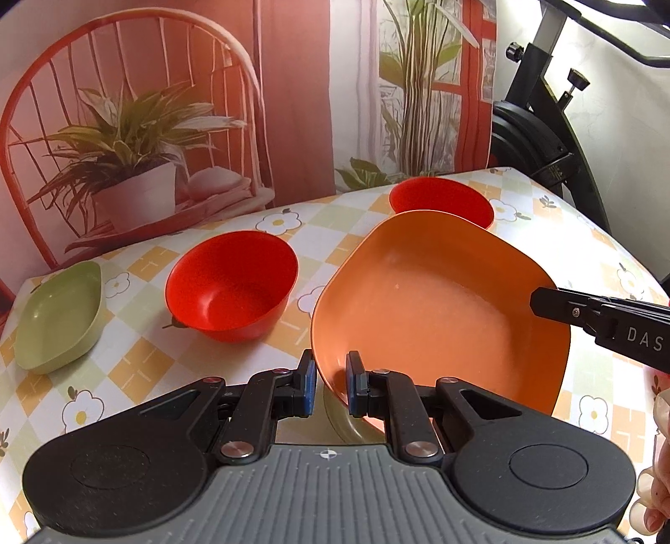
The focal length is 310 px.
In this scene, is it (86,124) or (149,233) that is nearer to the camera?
(86,124)

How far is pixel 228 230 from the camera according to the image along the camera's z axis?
39.2cm

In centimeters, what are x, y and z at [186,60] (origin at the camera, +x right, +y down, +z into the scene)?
(-18.7, -29.3, 30.2)

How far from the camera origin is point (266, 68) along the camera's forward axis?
0.36 meters

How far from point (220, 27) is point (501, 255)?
419 mm

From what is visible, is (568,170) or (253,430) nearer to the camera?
(253,430)

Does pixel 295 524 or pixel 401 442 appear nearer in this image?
pixel 295 524

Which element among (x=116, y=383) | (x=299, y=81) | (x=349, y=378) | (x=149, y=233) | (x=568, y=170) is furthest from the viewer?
(x=568, y=170)

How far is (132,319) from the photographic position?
0.29 m

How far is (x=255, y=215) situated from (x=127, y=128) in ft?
0.76

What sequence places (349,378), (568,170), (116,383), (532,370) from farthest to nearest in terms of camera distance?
(568,170) → (116,383) → (532,370) → (349,378)

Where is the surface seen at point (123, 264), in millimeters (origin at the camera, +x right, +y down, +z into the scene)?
(-272, -24, 352)

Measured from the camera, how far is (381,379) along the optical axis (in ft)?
0.35

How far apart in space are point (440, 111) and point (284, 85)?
0.32 metres

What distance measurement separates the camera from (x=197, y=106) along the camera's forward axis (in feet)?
1.19

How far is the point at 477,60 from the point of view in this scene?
0.47m

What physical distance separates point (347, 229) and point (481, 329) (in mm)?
224

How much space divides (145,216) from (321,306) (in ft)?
1.36

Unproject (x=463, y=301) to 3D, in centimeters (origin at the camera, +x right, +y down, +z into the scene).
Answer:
(9.0, 1.2, 19.6)

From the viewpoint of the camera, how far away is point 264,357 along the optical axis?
257mm

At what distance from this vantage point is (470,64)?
47.4 centimetres

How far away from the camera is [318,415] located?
0.723ft

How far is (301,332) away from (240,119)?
33.4 centimetres
